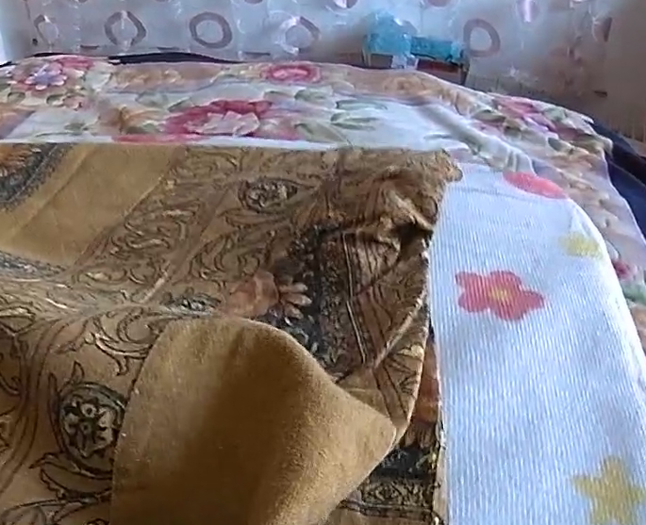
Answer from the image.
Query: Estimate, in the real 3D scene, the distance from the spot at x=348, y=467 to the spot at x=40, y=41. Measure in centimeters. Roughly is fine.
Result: 228 cm
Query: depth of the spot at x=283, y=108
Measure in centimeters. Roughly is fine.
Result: 110 cm
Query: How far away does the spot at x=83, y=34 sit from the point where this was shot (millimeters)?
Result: 1905 mm
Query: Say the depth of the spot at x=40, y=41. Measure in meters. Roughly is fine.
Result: 1.92 m
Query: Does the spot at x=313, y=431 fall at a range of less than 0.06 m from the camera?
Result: no
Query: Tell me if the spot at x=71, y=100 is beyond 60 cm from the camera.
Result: yes
